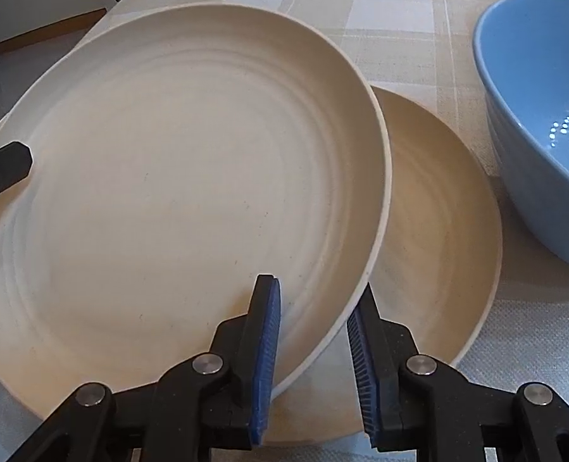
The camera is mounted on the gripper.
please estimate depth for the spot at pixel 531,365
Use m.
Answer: Estimated at 0.140 meters.
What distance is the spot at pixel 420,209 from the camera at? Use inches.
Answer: It's about 6.8 inches away.
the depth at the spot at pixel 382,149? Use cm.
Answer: About 13.0 centimeters.
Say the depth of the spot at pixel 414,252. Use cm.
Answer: The depth is 16.5 centimeters.
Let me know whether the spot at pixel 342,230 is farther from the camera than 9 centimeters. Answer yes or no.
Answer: yes
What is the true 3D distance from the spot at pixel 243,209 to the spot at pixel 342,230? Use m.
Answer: Just about 0.041 meters.
